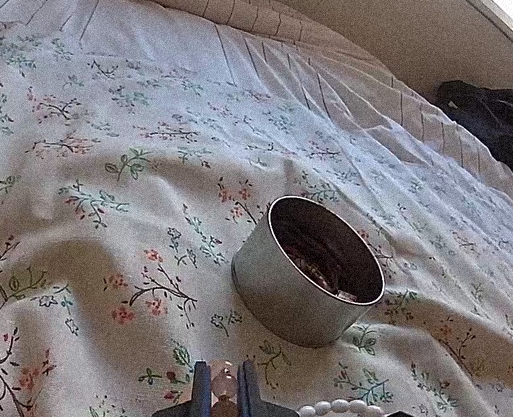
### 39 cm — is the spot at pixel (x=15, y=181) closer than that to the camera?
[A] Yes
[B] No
A

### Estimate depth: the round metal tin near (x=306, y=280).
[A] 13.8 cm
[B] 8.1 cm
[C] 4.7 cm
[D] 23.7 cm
D

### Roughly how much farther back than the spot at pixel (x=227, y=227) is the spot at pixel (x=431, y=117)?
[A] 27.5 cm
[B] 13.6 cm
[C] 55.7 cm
C

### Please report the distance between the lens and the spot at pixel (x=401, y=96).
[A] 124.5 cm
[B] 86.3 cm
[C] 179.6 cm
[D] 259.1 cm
B

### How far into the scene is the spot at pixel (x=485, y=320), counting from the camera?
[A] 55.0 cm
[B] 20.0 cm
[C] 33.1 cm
C

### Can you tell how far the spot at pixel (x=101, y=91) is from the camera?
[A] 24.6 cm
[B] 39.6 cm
B

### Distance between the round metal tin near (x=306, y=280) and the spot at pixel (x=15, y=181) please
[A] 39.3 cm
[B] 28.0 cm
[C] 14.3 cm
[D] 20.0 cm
D

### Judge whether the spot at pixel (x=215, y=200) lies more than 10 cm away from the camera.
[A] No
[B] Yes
B

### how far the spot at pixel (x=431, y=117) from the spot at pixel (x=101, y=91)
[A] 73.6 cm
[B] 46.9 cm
A

